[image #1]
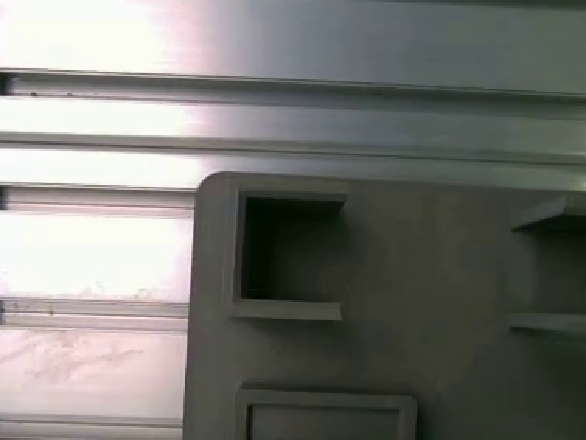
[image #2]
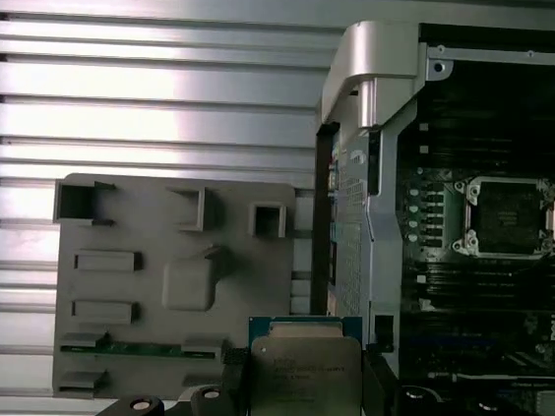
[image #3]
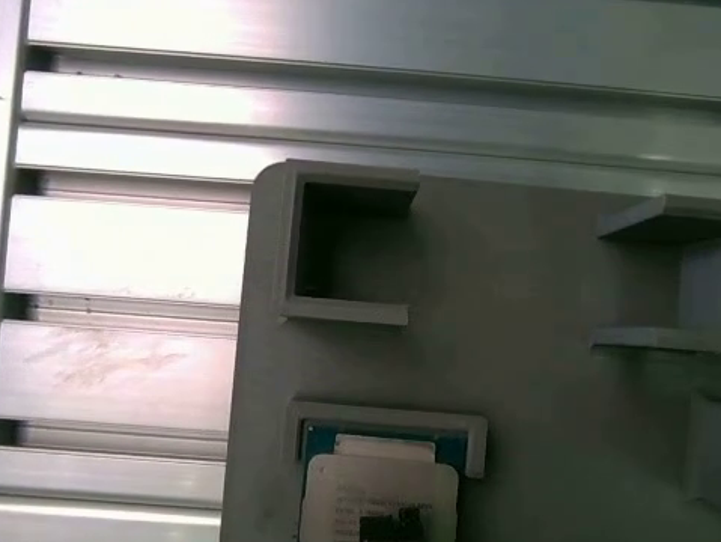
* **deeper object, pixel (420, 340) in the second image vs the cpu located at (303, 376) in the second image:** pixel (420, 340) in the second image
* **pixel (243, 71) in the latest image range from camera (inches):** 8
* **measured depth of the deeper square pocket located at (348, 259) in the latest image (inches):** 7
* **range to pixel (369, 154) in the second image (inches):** 9
